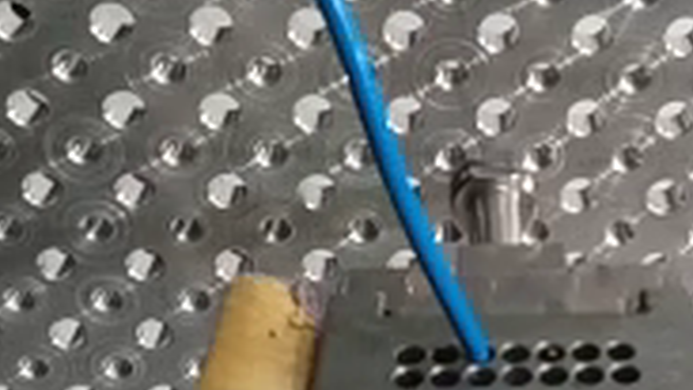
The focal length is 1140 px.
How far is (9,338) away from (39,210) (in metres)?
0.04

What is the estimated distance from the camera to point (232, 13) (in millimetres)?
241

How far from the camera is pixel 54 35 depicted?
0.811 feet

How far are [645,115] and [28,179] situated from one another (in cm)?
13.7

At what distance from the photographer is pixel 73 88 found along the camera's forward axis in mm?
253

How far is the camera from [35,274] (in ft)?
0.92

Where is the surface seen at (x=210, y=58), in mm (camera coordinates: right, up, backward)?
(-28, 29, -247)

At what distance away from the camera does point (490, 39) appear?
0.787 feet

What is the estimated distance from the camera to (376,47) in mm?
242

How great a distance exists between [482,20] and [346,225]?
5.9 cm

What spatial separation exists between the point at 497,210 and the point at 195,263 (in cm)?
7.3

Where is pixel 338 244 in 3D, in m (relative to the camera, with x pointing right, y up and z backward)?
(-0.002, -0.011, -0.268)

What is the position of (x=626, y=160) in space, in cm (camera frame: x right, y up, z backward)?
(6.3, 0.8, -25.3)

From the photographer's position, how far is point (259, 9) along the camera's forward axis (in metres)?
0.24

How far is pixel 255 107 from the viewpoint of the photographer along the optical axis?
9.93 inches

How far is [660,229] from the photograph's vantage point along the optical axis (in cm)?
26.0

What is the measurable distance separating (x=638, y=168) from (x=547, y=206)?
0.02 m

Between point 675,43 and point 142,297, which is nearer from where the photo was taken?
point 675,43
